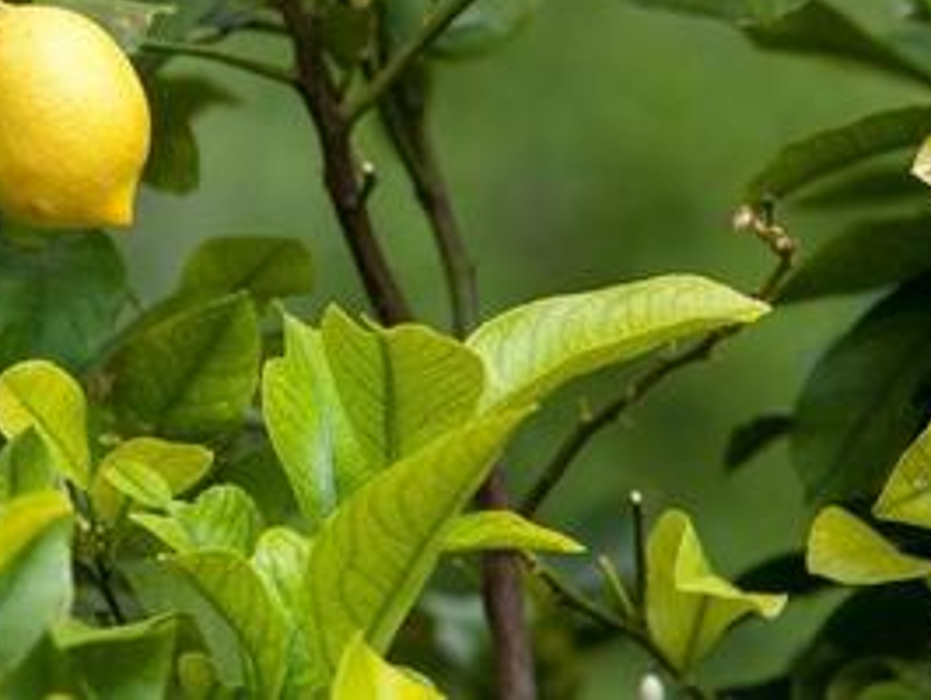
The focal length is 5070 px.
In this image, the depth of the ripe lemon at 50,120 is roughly 1.8 m.
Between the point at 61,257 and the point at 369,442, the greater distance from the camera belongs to the point at 61,257.
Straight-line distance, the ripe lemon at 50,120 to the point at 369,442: 0.2 m.
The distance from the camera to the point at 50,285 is 1.9 m.
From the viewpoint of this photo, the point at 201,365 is 1.8 m away.
